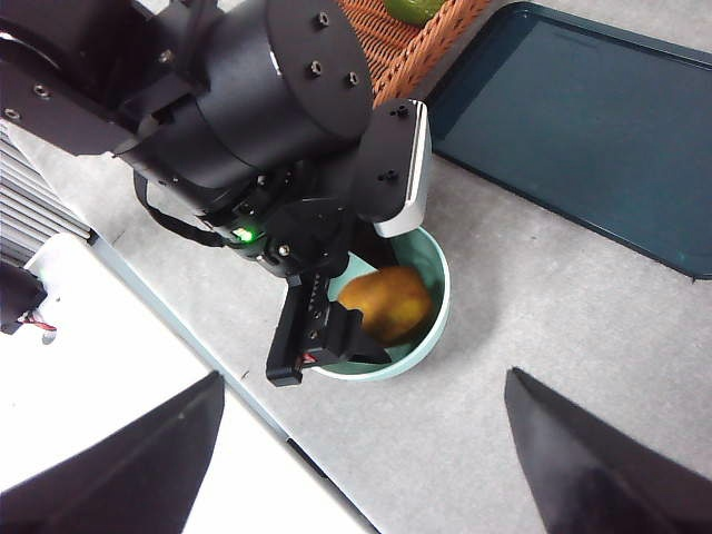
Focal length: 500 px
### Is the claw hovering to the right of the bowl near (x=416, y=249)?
no

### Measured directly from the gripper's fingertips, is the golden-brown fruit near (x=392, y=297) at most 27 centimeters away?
yes

